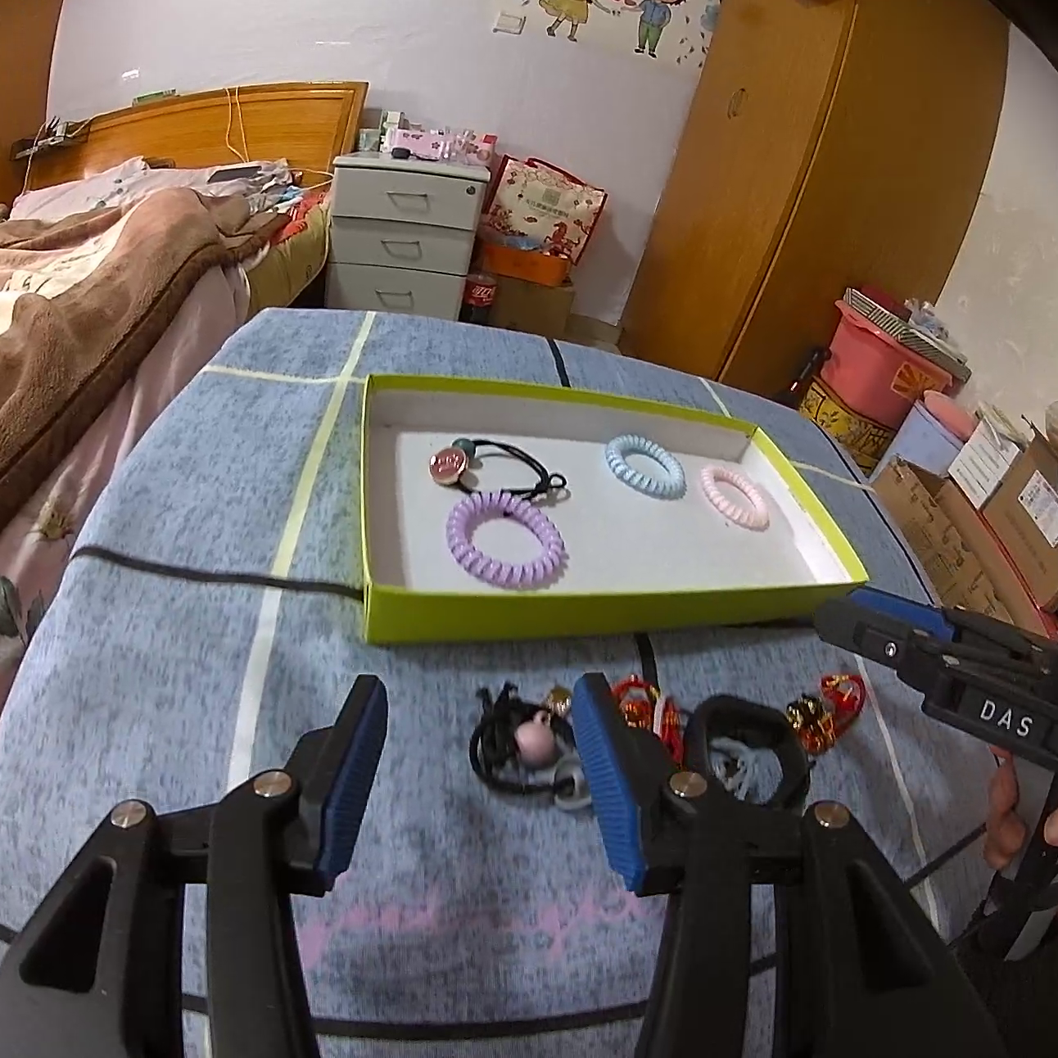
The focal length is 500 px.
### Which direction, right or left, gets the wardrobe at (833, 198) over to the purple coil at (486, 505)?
left

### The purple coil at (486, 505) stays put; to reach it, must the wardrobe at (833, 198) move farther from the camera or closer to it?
closer

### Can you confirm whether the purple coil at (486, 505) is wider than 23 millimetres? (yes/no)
yes

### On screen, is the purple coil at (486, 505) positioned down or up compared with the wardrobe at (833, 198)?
down

